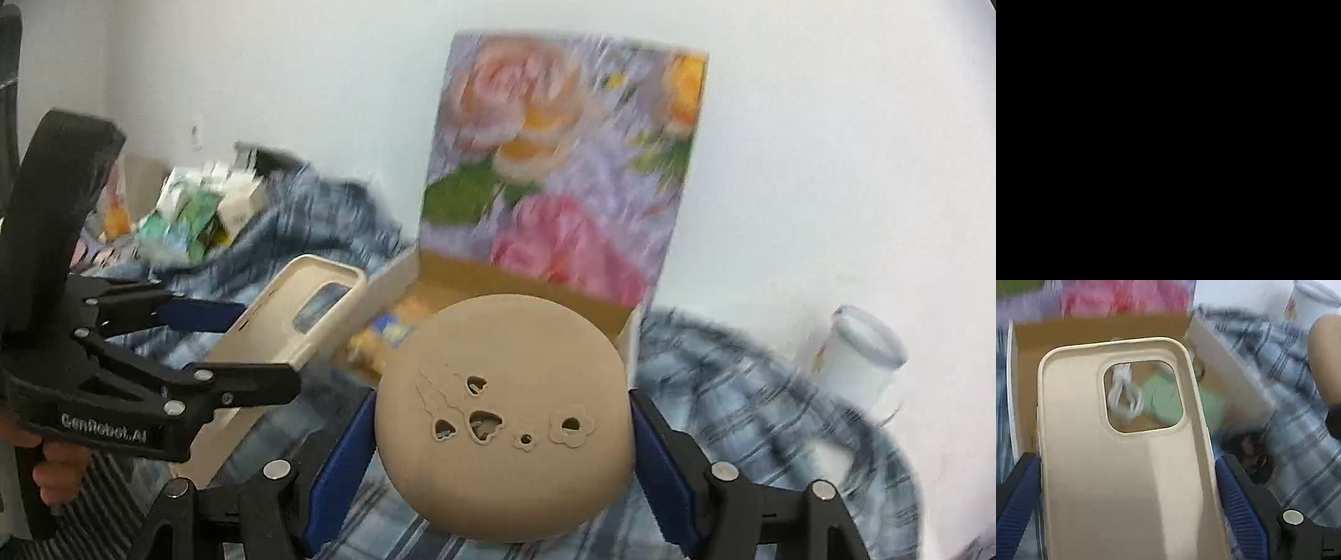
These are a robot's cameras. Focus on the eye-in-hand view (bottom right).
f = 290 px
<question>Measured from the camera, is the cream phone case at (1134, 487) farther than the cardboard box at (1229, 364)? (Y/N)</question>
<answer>N</answer>
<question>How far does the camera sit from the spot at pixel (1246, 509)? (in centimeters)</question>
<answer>9 cm</answer>
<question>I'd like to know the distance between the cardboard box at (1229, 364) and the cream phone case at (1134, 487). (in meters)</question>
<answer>0.25 m</answer>
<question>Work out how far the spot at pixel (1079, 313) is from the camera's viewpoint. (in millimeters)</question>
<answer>350 mm</answer>
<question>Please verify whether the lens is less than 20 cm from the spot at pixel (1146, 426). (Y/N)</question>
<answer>N</answer>
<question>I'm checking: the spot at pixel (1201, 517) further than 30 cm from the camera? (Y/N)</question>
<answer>N</answer>
